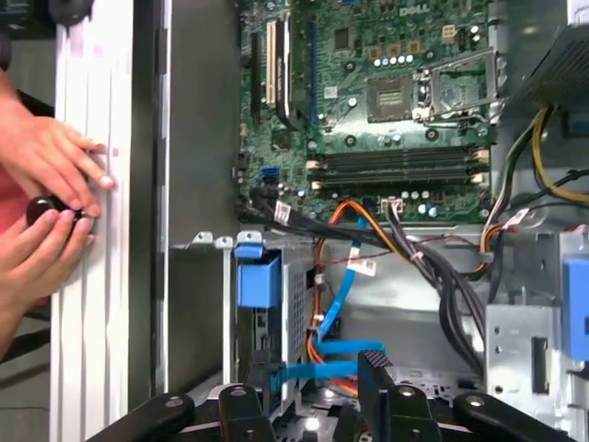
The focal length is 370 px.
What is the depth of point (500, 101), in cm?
30.0
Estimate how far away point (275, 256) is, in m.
0.247
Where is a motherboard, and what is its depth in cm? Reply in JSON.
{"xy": [369, 97], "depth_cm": 35.6}
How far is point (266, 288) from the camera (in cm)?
23.3
